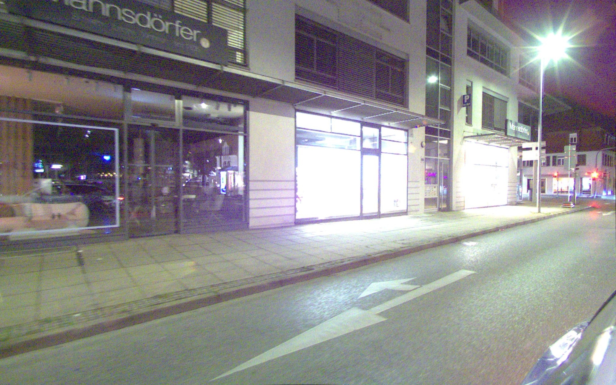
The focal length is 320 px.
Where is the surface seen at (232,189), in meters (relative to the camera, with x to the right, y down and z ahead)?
(-2.63, 0.01, 11.71)

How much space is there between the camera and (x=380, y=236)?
8.19 metres

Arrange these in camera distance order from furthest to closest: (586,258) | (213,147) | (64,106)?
(213,147)
(64,106)
(586,258)

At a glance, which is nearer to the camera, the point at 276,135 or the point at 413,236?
the point at 413,236

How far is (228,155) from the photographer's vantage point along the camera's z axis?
1178cm

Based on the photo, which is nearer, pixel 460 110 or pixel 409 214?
pixel 409 214

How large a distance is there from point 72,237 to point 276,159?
17.0 feet

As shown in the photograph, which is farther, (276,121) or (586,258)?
(276,121)

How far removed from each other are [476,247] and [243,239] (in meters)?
5.53

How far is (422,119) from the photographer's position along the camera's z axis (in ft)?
40.4

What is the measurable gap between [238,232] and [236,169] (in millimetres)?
3873

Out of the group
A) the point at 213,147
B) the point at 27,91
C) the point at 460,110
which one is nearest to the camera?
the point at 27,91

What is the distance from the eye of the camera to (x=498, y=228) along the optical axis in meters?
10.5

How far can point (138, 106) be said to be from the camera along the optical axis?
9.59m

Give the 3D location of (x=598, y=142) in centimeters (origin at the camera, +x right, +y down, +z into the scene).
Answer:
(3764, -572, 4072)

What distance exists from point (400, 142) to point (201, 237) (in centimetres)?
1083

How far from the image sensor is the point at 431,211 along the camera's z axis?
14710mm

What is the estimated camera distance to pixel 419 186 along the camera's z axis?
14164 millimetres

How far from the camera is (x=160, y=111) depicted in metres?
10.5

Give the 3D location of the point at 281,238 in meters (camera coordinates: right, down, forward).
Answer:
(-0.53, 1.15, 7.69)

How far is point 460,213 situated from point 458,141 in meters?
4.04

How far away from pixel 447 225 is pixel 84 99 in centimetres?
1158

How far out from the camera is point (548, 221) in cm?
1298
